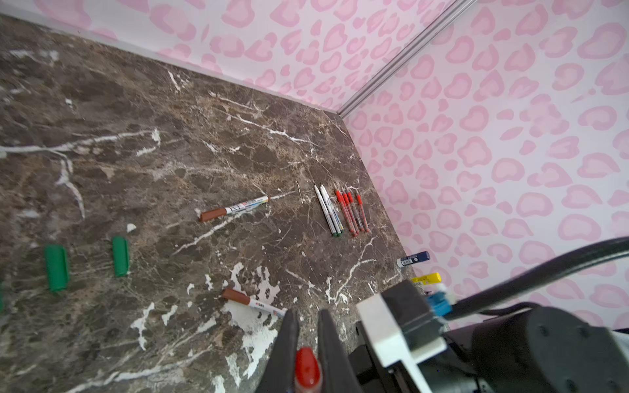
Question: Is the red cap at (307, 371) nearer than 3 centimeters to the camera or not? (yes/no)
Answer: no

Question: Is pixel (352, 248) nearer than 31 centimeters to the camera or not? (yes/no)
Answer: no

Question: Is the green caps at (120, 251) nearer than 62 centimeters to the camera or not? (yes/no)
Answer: yes

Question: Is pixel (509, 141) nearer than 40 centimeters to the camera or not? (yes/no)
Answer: no

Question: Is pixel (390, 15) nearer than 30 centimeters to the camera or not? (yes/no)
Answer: no

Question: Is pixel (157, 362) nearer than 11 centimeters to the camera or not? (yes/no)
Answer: no

